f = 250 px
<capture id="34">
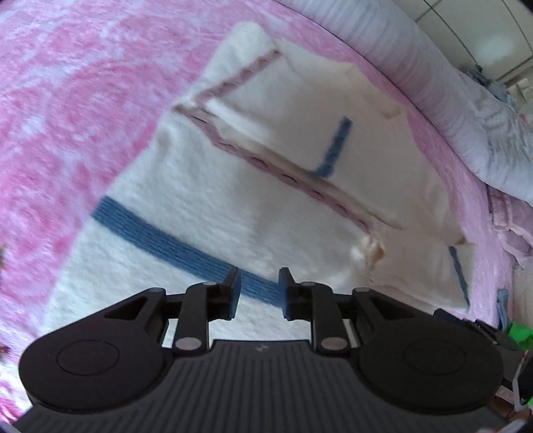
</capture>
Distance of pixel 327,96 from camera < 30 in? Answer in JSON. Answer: {"estimate": true}
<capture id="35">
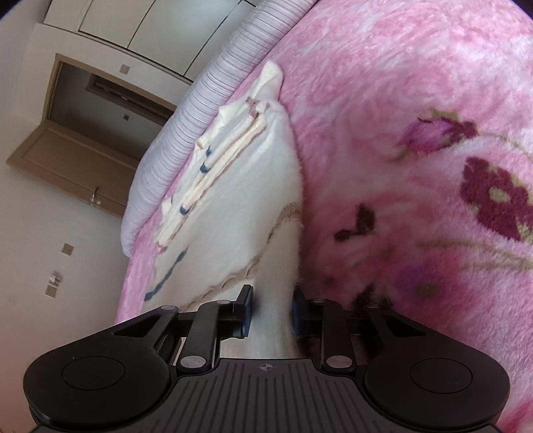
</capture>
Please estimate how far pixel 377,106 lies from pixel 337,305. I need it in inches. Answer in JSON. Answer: {"estimate_in": 6.6}
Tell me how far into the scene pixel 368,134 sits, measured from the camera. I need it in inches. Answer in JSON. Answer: {"estimate_in": 6.6}
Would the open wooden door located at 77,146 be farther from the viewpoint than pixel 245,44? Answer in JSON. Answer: {"estimate": true}
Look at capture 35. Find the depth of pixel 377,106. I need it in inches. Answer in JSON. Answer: {"estimate_in": 6.7}
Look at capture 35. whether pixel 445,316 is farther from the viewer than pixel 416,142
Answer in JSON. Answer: {"estimate": false}
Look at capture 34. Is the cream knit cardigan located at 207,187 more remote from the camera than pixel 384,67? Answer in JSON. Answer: {"estimate": false}
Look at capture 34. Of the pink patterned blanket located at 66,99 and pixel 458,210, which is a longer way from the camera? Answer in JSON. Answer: {"estimate": "pixel 458,210"}
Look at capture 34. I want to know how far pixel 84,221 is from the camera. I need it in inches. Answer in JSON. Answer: {"estimate_in": 6.2}
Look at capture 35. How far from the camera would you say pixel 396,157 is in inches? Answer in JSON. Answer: {"estimate_in": 5.5}
